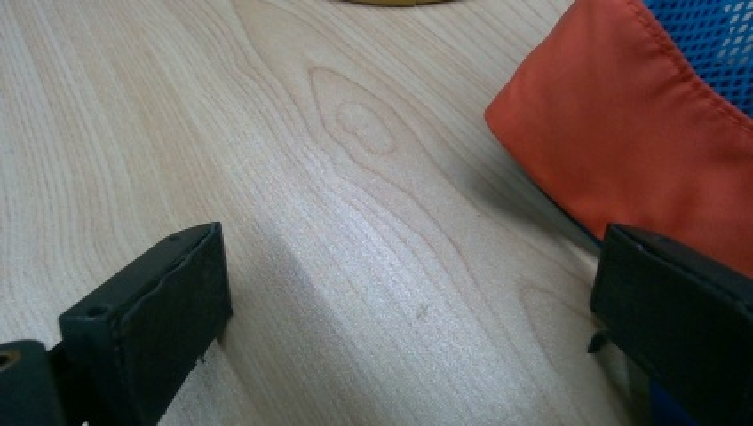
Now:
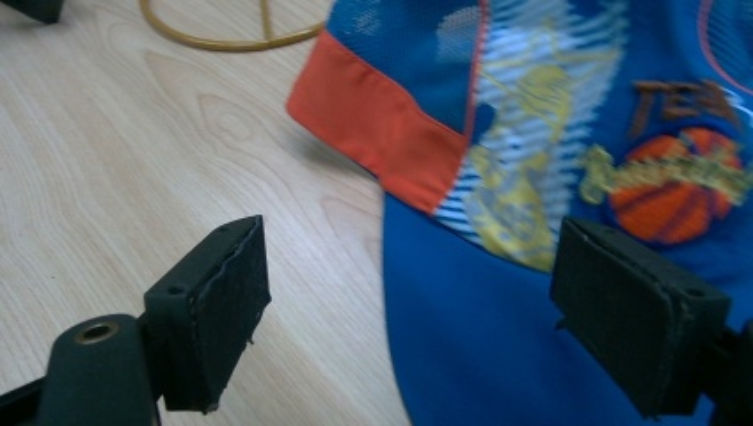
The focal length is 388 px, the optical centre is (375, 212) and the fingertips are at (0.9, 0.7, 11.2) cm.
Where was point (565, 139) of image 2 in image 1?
out of view
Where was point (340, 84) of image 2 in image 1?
[616, 94]
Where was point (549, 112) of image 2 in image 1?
out of view
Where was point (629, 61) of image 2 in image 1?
out of view
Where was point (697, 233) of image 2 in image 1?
out of view
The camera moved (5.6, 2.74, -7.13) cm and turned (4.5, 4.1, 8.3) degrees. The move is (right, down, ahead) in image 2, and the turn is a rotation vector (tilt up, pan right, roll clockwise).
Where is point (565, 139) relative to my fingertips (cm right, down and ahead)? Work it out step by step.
In image 1: out of view, so can't triangulate
Estimated depth ≈ 10.8 cm
Right of the camera = (x - centre x) * depth / focal length = (565 - 375) * 10.8 / 388 = 5.3 cm
Down from the camera = (y - centre y) * depth / focal length = (139 - 212) * 10.8 / 388 = -2.0 cm
Offset = (right, down, depth) - fingertips = (5.3, -2.0, 10.8) - (0.9, 0.7, 11.2) = (4.4, -2.7, -0.4) cm
If I closed now, would that point be between the fingertips? no
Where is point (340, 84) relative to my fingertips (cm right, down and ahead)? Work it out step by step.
In image 1: (616, 94)
Lens distortion: small
Without the rotation = (616, 94) rotated by (-4.5, -4.1, -8.3) degrees = (558, 101)
Disparity in x = 558 - 340 = 218 px
Pixels from centre = 558 - 375 = 183 px
Depth = (focal length * move right - pixels from centre * move ahead) / disparity = (388 * 5.6 - 183 * (-7.13)) / 218 = (2172.8 - (-1304.79)) / 218 = 3477.59 / 218 = 16.0 cm
Right of the camera = (x - centre x) * depth / focal length = (340 - 375) * 16.0 / 388 = -1.4 cm
Down from the camera = (y - centre y) * depth / focal length = (84 - 212) * 16.0 / 388 = -5.3 cm
Offset = (right, down, depth) - fingertips = (-1.4, -5.3, 16.0) - (0.9, 0.7, 11.2) = (-2.3, -6.0, 4.8) cm
If I closed now, would that point be between the fingertips? no
